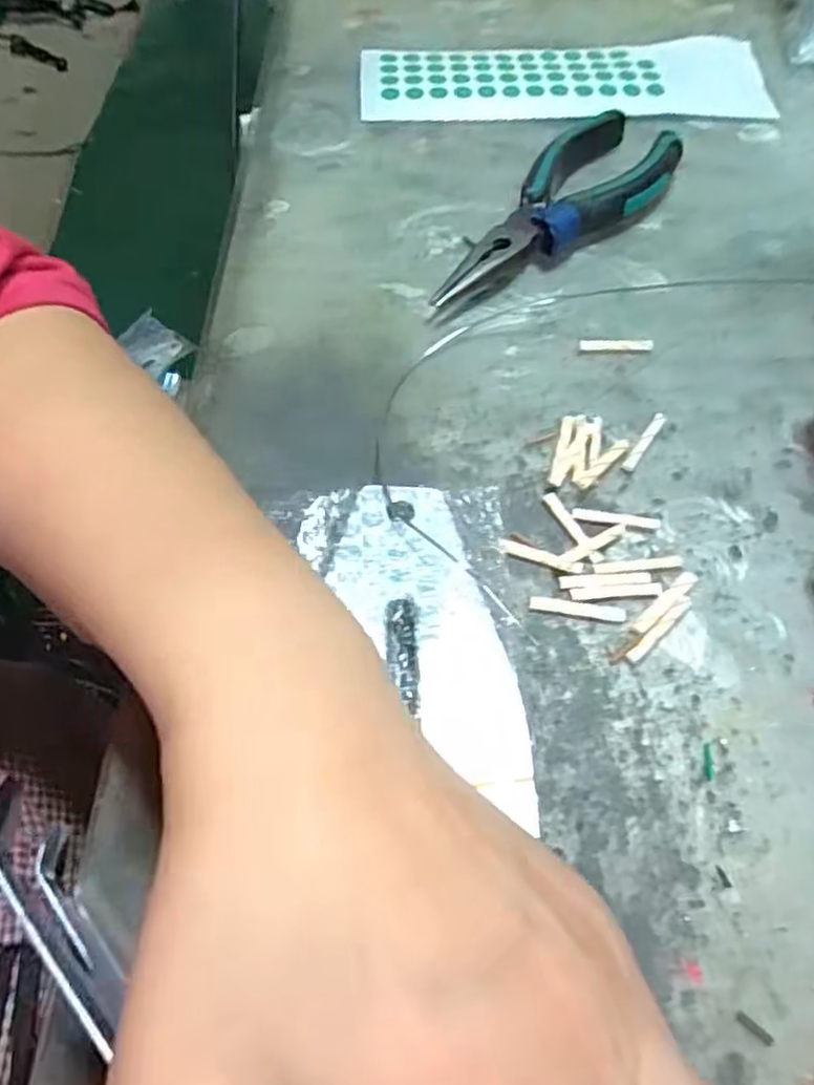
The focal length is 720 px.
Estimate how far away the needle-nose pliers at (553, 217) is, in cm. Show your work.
Edges: (430, 299), (677, 167)
Actual span across the line of sight ≈ 12.6 cm
Span in pixels = √((677 − 430)² + (299 − 167)²) = 280 px
Distance = focal length × actual span ÷ span in pixels = 720 × 12.6 ÷ 280 = 32.4 cm
